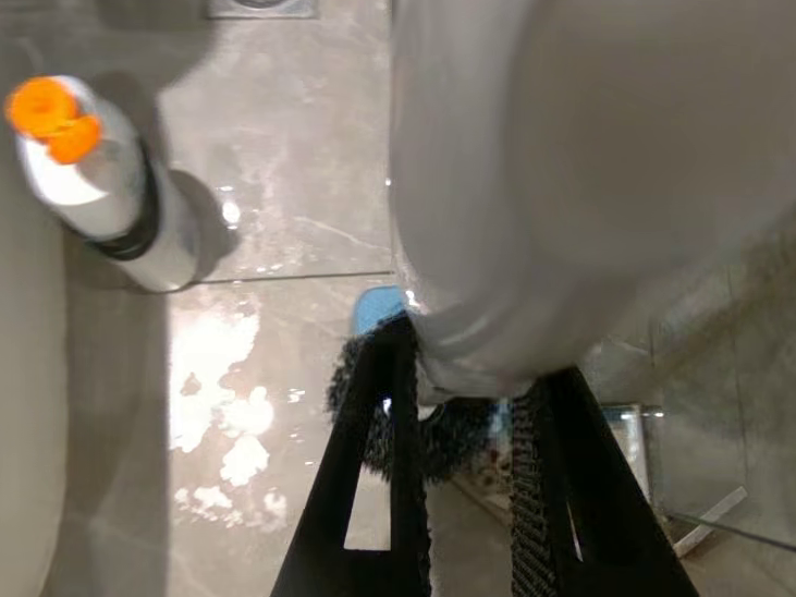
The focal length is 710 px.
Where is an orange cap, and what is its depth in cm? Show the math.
Position in the image: (40, 107)
Edges: (34, 139), (74, 97)
Size in the image = √((74 − 34)² + (139 − 97)²) = 58 px
Physical size ≈ 2.9 cm
Depth = focal length × physical size ÷ size in the image = 710 × 2.9 ÷ 58 = 35.5 cm
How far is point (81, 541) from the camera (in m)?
0.590
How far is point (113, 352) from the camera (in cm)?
59.9
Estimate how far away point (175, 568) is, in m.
0.596
